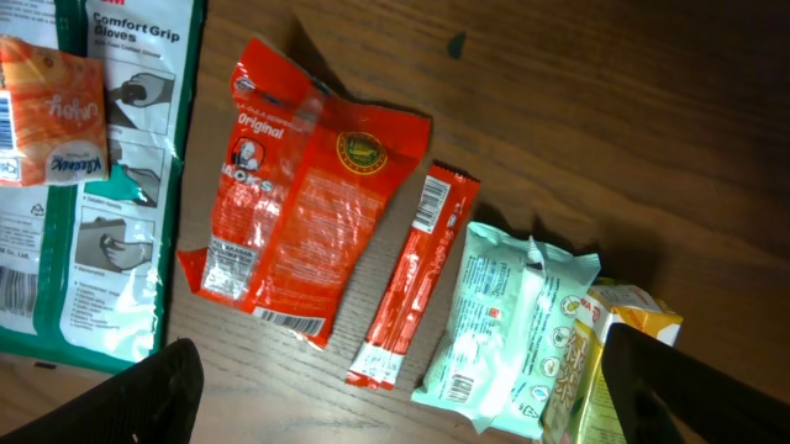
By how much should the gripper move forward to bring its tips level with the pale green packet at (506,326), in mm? The approach depth from the fingertips to the pale green packet at (506,326) is about 115 mm.
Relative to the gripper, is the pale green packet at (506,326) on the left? No
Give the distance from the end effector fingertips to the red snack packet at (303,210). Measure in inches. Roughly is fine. Right now, the red snack packet at (303,210) is 5 in from the gripper tips.
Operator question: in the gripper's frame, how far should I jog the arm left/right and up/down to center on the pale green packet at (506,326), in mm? To line the gripper up with the pale green packet at (506,326) in its own frame, it should move 66 mm right and 82 mm down.
